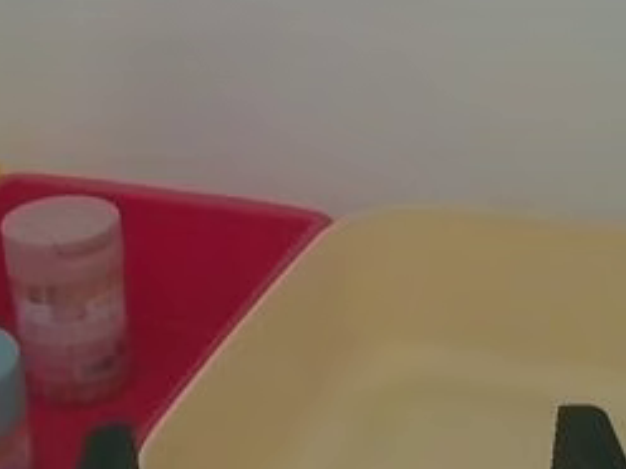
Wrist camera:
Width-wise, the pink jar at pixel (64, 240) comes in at 4 cm.
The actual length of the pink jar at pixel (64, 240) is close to 9 cm.
